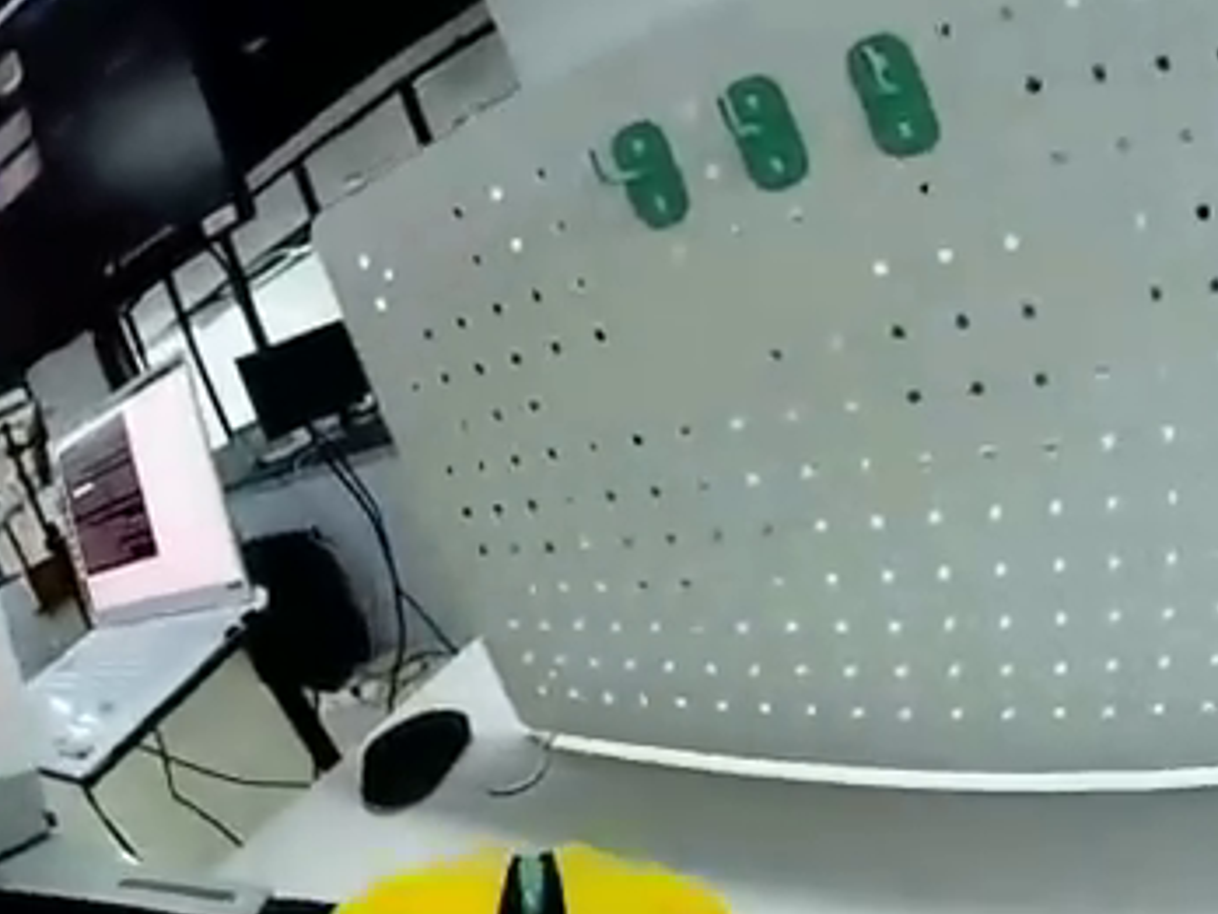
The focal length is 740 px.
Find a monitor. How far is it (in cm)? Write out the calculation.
Position in the image: (306, 379)
Edge pixels: (289, 341), (321, 423)
Apparent size = √((321 − 289)² + (423 − 341)²) = 88 px
True size ≈ 35.1 cm
Depth = focal length × true size ÷ apparent size = 740 × 35.1 ÷ 88 = 295.2 cm
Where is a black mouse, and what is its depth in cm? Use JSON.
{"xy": [414, 754], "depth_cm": 51.0}
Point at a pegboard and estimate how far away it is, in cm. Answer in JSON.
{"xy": [1104, 397], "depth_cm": 20.3}
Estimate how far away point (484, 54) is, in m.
3.292
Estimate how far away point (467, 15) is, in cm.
328.1
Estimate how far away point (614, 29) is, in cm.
240.6
